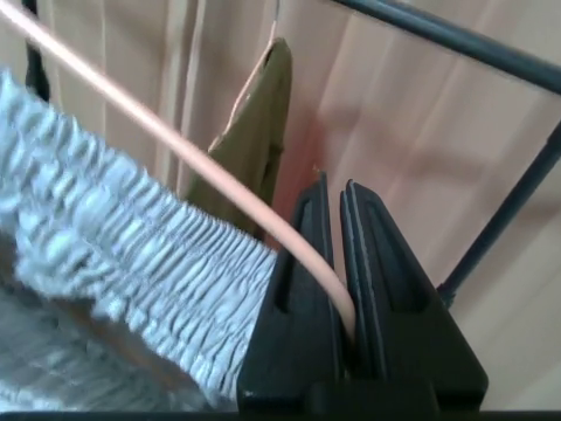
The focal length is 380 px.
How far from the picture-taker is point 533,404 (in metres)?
0.83

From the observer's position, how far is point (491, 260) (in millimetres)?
666

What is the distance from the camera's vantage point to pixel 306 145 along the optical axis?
66.2 centimetres

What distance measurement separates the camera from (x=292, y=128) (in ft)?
2.14

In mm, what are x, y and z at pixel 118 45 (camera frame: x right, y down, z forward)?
(-302, -310, 735)

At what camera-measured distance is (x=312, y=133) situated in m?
0.65

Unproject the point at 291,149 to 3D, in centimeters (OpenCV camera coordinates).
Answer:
(2.0, -10.8, 67.9)

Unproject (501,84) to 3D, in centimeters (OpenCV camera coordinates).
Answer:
(29.2, -16.6, 48.1)

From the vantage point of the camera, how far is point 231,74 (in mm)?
671

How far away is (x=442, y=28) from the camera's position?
26.2cm

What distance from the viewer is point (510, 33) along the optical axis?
44.4cm

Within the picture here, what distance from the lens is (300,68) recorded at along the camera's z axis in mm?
580
